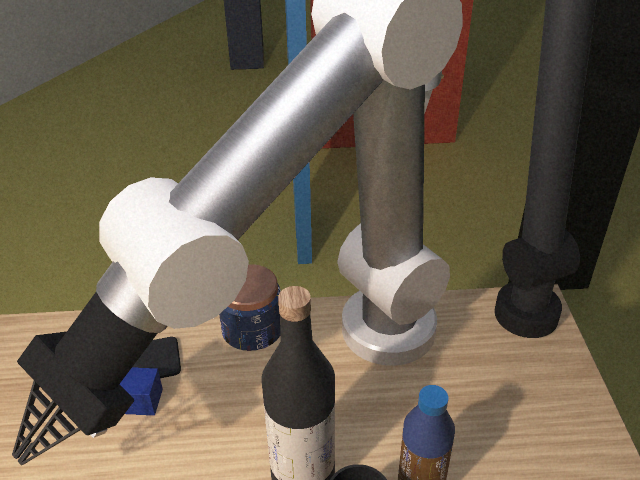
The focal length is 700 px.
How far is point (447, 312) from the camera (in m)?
1.05
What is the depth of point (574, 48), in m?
0.79
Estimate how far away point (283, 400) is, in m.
0.69
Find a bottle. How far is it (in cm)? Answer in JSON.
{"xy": [299, 397], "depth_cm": 68.9}
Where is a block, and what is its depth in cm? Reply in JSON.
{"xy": [143, 390], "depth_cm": 88.9}
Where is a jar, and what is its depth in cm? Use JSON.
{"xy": [253, 312], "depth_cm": 94.5}
